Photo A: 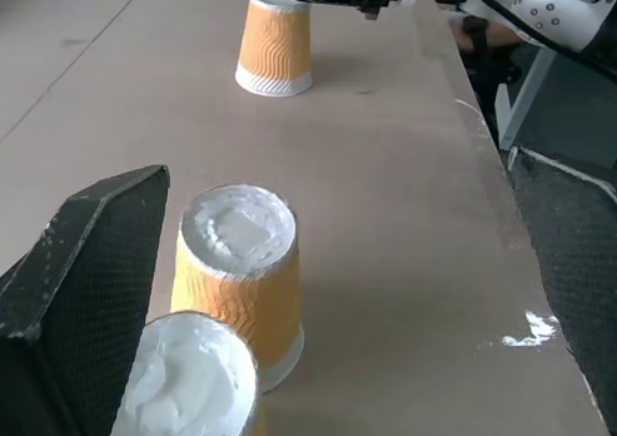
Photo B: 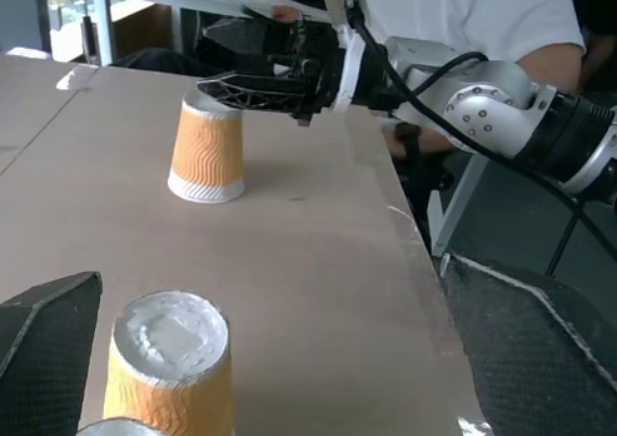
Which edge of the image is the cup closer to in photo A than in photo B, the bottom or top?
top
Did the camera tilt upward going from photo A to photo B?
yes
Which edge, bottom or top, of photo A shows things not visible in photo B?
bottom
